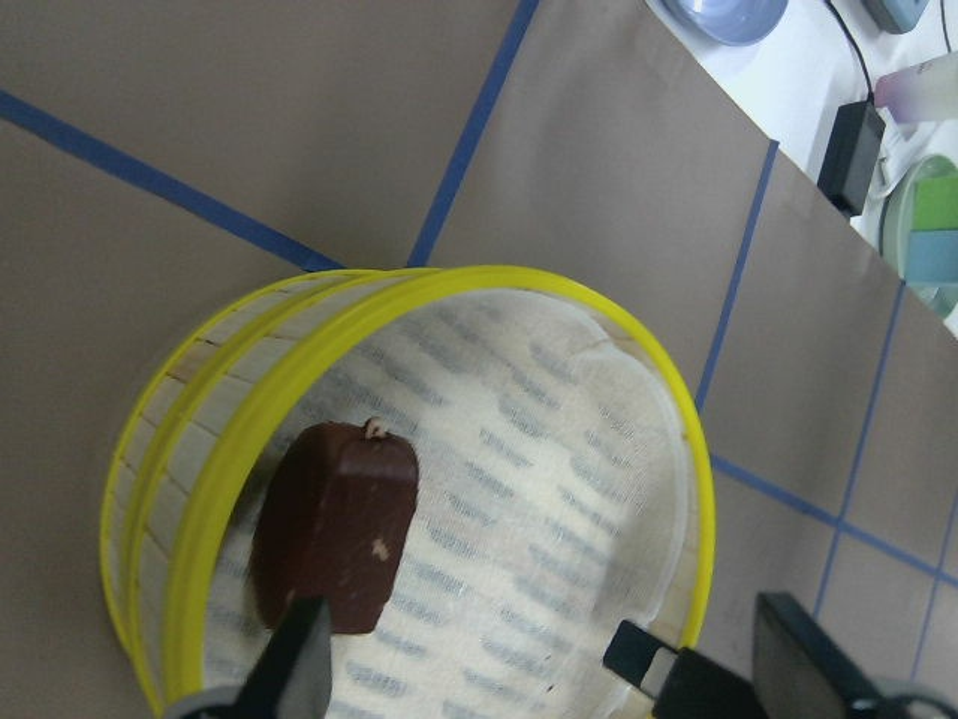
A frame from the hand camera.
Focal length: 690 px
- side offset the cloth liner seen at [554, 450] (inches): right by 0.7
- the cloth liner seen at [554, 450] above/below tool axis (wrist cam) (inches): up by 0.3
- end effector to the cloth liner seen at [554, 450] axial (inches): 5.1
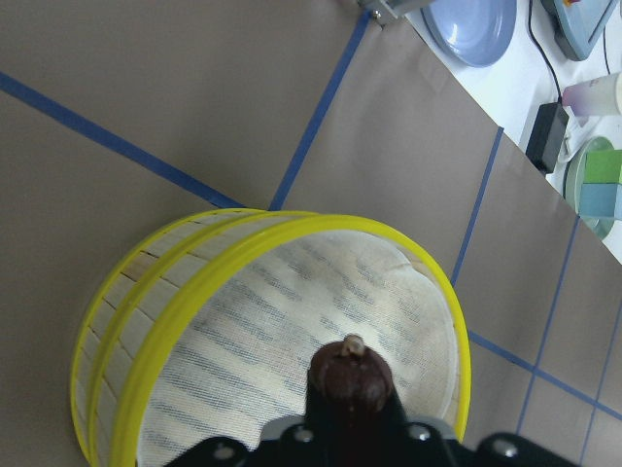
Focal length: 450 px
- the brown bun seen at [350, 378] above/below tool axis (wrist cam) (inches): up by 0.7
